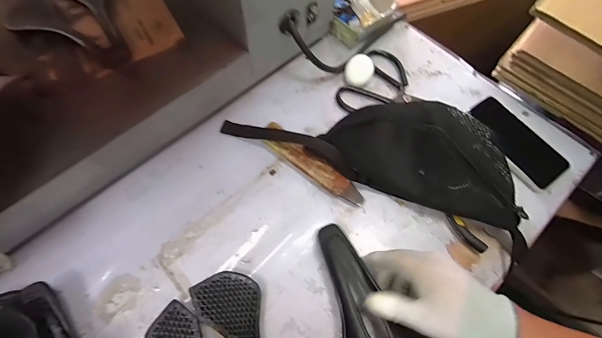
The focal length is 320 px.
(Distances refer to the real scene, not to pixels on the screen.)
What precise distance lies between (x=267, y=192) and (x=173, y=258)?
157 millimetres

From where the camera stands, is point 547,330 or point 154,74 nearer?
point 547,330

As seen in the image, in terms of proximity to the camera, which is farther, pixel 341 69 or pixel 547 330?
pixel 341 69

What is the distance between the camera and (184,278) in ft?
1.404

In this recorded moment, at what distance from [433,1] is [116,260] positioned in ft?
3.033

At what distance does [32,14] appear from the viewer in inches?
18.56

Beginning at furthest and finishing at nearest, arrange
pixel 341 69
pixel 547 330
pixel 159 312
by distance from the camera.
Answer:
pixel 341 69, pixel 159 312, pixel 547 330

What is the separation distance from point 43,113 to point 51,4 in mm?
191

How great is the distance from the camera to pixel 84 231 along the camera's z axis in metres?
0.456

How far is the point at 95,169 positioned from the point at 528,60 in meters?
0.659

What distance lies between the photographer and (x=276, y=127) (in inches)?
20.33

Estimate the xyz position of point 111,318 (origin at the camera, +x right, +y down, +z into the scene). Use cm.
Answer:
(-23.9, 18.9, 40.6)

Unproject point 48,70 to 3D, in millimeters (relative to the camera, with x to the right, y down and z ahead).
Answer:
(-350, -136, 448)

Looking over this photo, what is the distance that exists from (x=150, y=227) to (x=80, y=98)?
0.657 ft

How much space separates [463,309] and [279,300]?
214 millimetres

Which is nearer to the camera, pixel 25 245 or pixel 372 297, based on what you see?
pixel 372 297

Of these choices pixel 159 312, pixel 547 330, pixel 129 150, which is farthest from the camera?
pixel 129 150

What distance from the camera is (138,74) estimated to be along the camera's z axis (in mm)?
456

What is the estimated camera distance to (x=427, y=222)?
1.511 feet

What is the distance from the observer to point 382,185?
47.1 cm

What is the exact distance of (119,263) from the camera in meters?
0.432

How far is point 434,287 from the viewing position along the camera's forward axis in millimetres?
344

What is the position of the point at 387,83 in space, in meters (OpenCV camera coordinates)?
(0.150, -0.149, 0.558)
